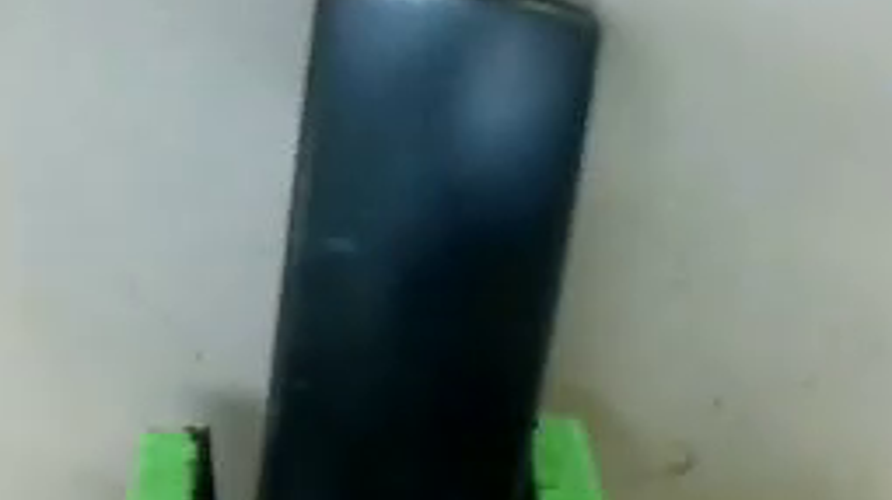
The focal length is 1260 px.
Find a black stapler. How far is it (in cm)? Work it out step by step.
Pixel: (418, 225)
Endpoints: (271, 382), (534, 420)
Size in pixels = √((534 − 271)² + (420 − 382)²) = 266 px
True size ≈ 2.6 cm
Depth = focal length × true size ÷ size in pixels = 1260 × 2.6 ÷ 266 = 12.3 cm
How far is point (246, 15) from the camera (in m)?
0.17
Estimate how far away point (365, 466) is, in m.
0.12
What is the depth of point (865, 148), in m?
0.16
